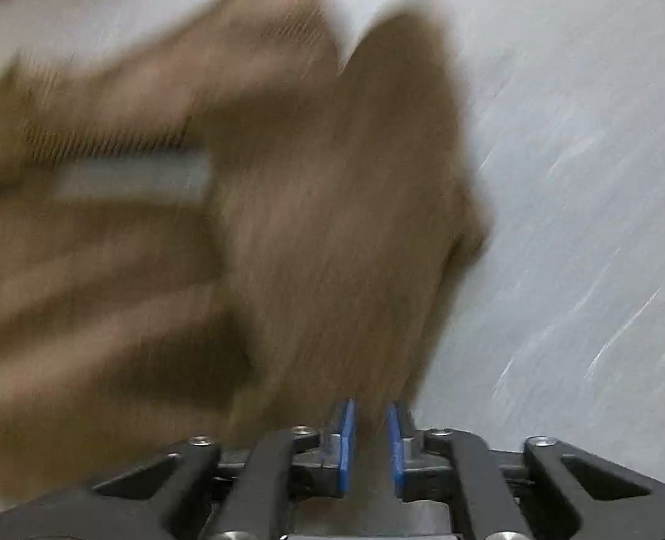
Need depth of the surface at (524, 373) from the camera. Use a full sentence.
The surface at (524, 373) has a depth from the camera of 9.4 inches.
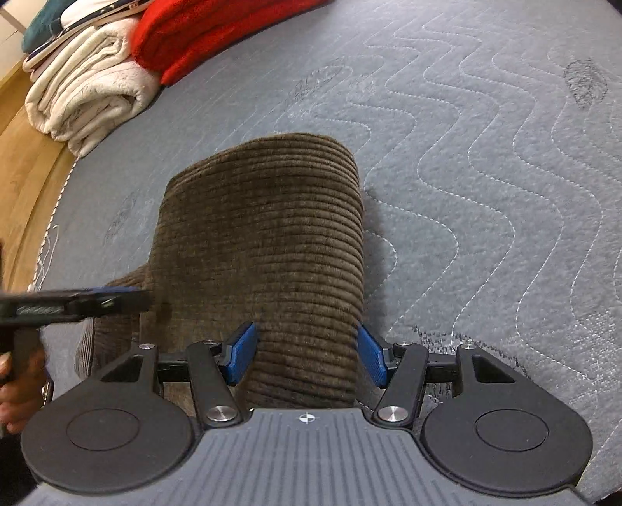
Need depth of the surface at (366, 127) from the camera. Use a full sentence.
The surface at (366, 127) has a depth from the camera of 11.7 inches.
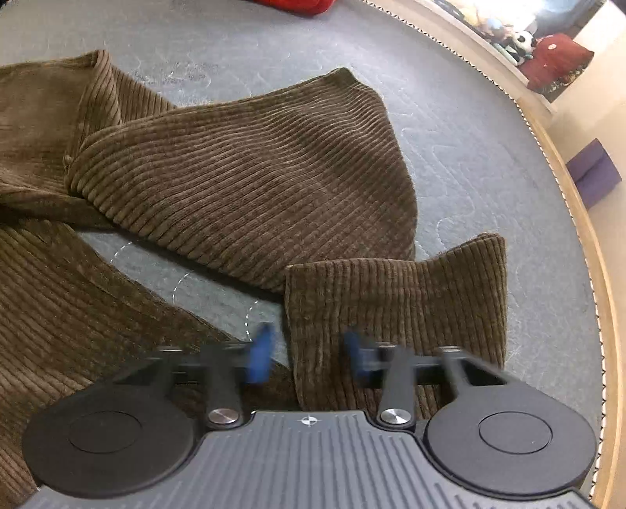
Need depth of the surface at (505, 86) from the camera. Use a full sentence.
The surface at (505, 86) has a depth from the camera of 34.8 inches.
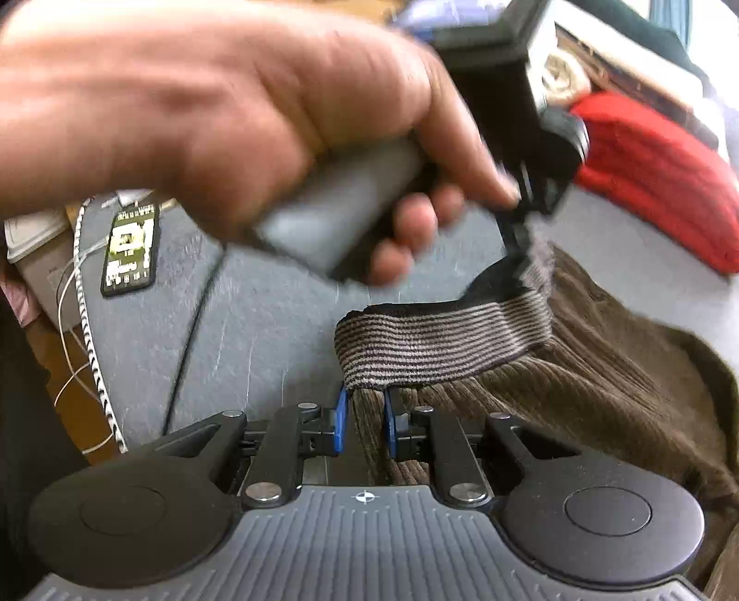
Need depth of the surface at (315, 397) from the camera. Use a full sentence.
The surface at (315, 397) has a depth from the camera of 12.0 inches.
